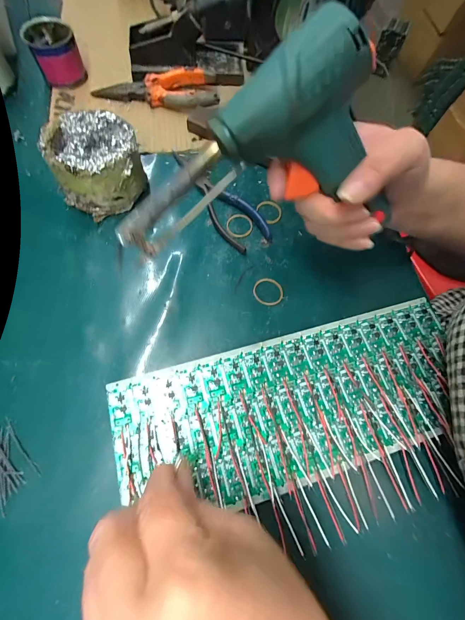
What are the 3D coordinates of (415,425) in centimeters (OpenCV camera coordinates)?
(15.4, 9.7, 23.5)

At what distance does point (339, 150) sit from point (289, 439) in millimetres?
212

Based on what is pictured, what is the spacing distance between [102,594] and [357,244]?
246 millimetres

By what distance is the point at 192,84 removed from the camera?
1.207ft

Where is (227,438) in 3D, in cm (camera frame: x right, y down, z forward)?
(-0.4, 10.1, 22.1)

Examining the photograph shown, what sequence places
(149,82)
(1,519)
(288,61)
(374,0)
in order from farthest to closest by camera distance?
(374,0)
(149,82)
(1,519)
(288,61)

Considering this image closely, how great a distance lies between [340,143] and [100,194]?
226 millimetres

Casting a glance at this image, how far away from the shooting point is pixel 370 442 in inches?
8.94

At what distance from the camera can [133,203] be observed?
0.305 meters

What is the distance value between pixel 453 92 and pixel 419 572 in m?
2.042

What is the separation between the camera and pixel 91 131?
0.250 metres

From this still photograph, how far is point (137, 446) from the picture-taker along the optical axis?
0.214 m

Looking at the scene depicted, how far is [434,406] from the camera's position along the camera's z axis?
24.2 cm

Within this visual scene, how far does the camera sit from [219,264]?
29.1 cm

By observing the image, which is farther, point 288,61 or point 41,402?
point 41,402

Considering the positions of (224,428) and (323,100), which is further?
(224,428)

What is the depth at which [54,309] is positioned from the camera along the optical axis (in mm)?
258

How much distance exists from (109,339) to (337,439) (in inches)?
8.43

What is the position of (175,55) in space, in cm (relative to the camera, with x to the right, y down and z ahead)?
(-7.5, -33.4, 36.8)

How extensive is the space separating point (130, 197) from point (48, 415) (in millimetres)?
223

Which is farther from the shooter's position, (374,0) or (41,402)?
(374,0)

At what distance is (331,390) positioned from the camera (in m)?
0.241

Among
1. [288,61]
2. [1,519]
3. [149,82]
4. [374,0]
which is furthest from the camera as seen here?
[374,0]
